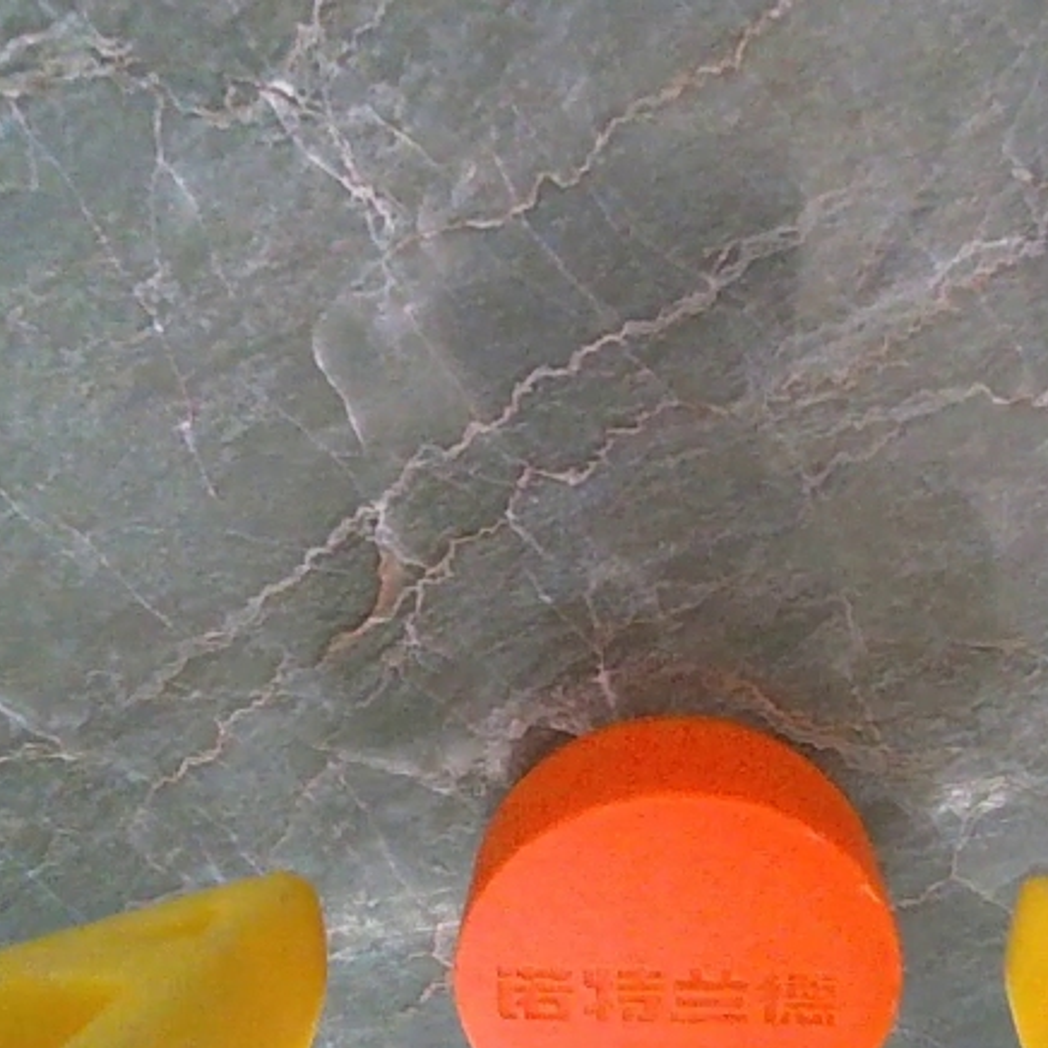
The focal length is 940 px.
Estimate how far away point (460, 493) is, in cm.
10.6
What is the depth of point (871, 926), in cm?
10.4
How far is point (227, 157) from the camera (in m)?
0.096
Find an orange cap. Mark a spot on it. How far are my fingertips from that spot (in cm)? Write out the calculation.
Where the fingertips would meet: at (667, 922), depth: about 9.3 cm
Orange cap: at (679, 948), depth: about 10.5 cm
Forward = object depth - fingertip depth = 10.5 - 9.3 = 1.2 cm
Right of the fingertips: about 0.1 cm
Down from the fingertips: about 0.7 cm
Total distance = sqrt(forward^2 + right^2 + down^2) = sqrt(1.2^2 + 0.1^2 + 0.7^2) = 1.4 cm
